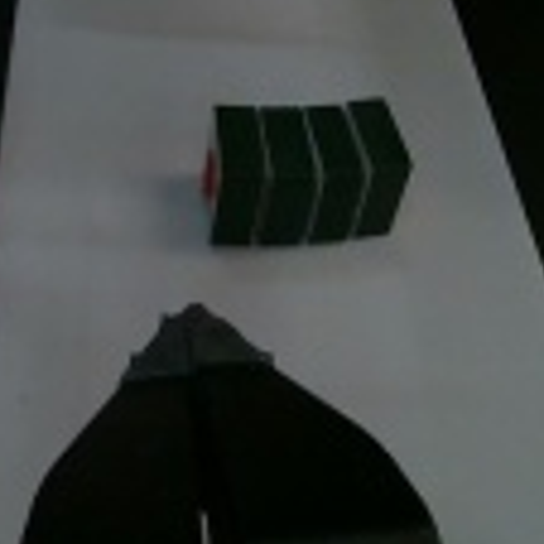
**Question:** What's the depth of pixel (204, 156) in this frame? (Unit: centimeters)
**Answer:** 42.1 centimeters.

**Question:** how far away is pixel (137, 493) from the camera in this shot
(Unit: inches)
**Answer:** 3.5 inches.

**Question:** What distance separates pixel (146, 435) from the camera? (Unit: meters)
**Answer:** 0.101 meters.

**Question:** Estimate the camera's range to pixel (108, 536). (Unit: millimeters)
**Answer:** 80 millimeters.

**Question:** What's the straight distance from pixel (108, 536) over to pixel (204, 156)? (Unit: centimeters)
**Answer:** 34.9 centimeters.

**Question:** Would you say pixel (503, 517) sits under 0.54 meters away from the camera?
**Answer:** Yes.

